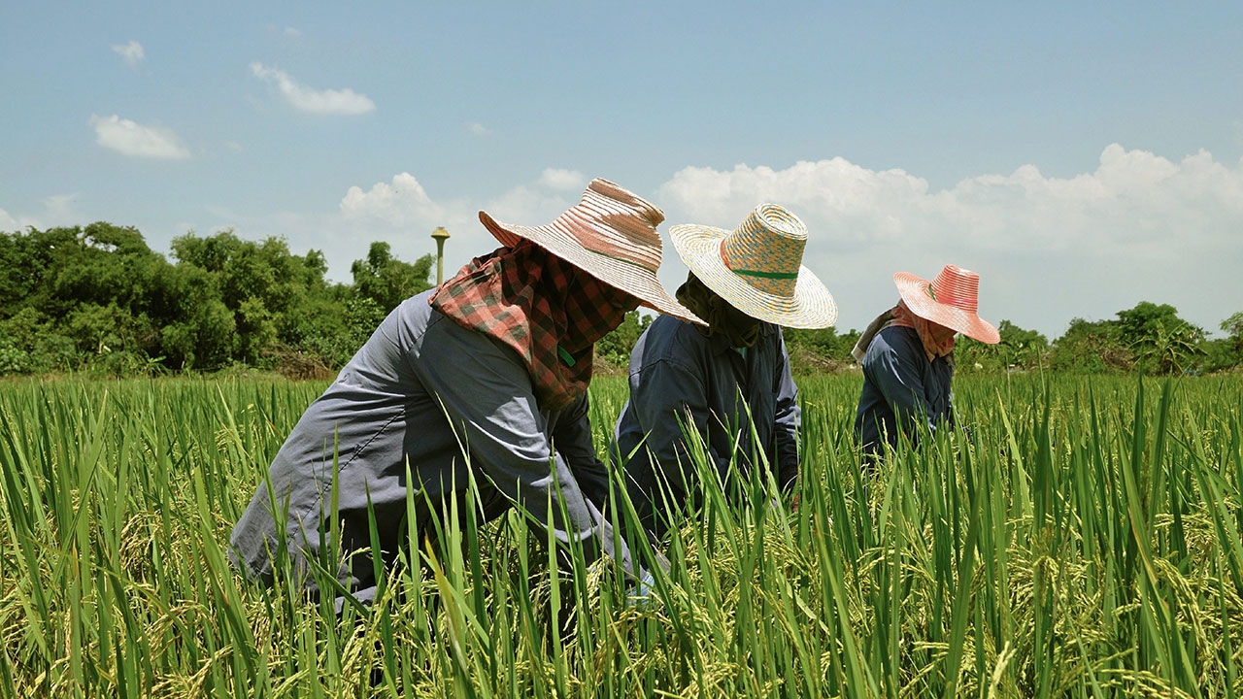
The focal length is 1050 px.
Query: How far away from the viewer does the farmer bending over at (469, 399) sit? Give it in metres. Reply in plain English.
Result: From where the picture was taken, the farmer bending over at (469, 399) is about 1.644 m away.
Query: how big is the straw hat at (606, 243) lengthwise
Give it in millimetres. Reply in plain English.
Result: The longest measurement of the straw hat at (606, 243) is around 429 mm.
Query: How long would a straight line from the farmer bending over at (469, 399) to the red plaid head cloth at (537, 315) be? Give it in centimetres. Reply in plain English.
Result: Going straight from the farmer bending over at (469, 399) to the red plaid head cloth at (537, 315) covers 18.4 cm.
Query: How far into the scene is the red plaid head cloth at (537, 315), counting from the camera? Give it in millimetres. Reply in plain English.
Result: Along the camera's viewing axis, the red plaid head cloth at (537, 315) is 1719 mm out.
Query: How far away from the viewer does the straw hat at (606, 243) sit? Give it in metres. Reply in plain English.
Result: The estimated depth of the straw hat at (606, 243) from the camera is 1.795 m.
